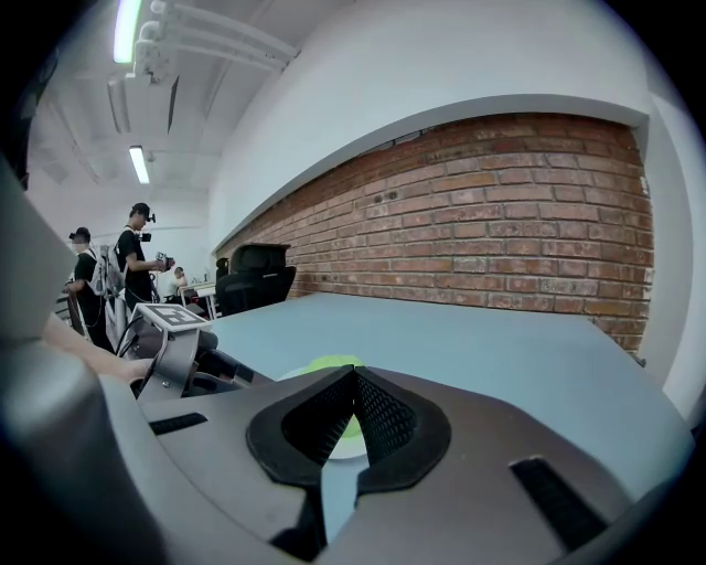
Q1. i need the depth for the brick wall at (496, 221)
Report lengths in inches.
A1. 16.1 in from the camera.

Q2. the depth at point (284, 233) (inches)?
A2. About 45.9 in from the camera.

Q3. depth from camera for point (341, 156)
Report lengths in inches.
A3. Point (341, 156) sits about 24.9 in away.

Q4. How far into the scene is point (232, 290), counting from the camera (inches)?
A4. Estimated at 26.3 in.

